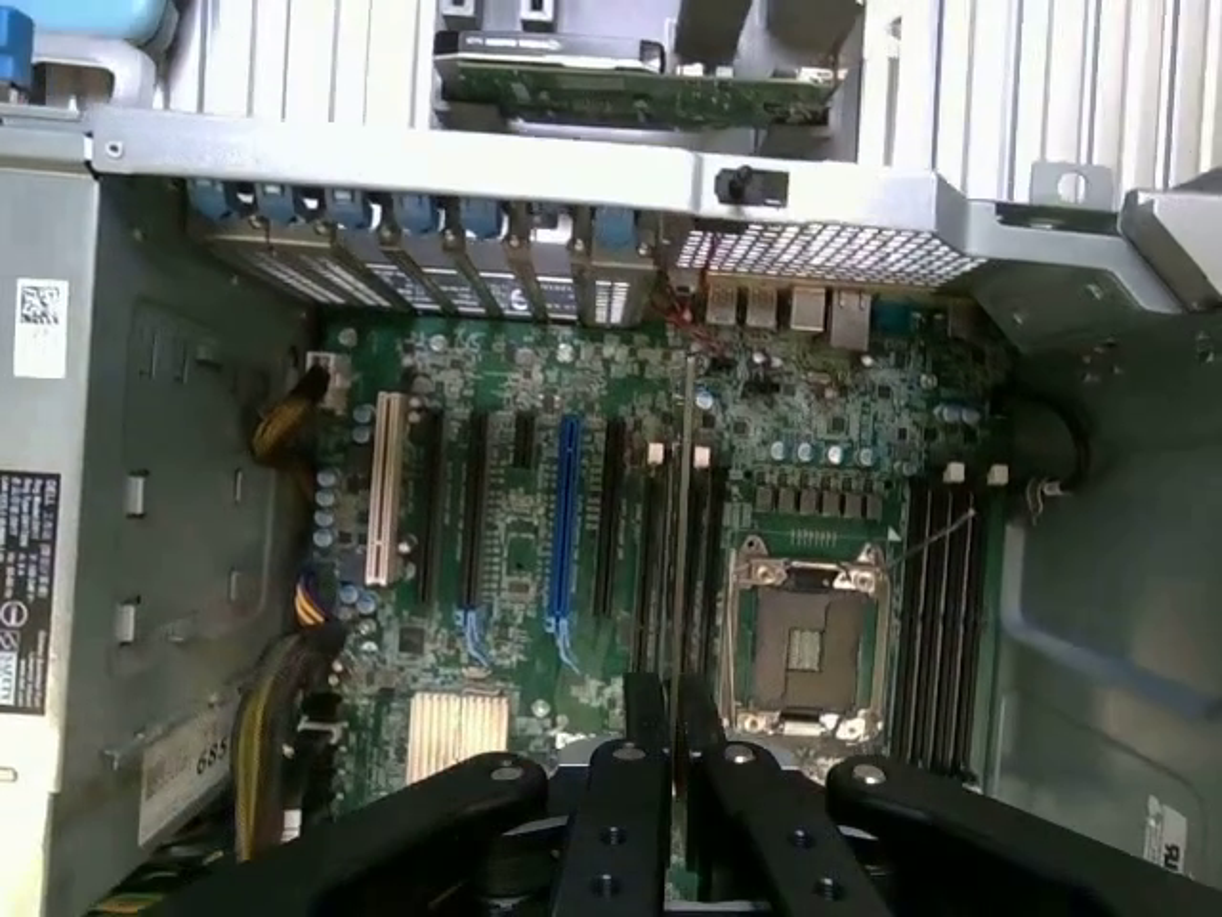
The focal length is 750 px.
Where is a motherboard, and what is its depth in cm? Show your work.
Pixel: (562, 507)
Endpoints: (310, 563), (905, 550)
Span in pixels = √((905 - 310)² + (563 - 550)²) = 595 px
True span ≈ 27.8 cm
Distance = focal length × true span / span in pixels = 750 × 27.8 / 595 = 35.0 cm
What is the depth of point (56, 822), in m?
0.202
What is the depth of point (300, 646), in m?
0.273
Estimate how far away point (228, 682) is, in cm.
29.2
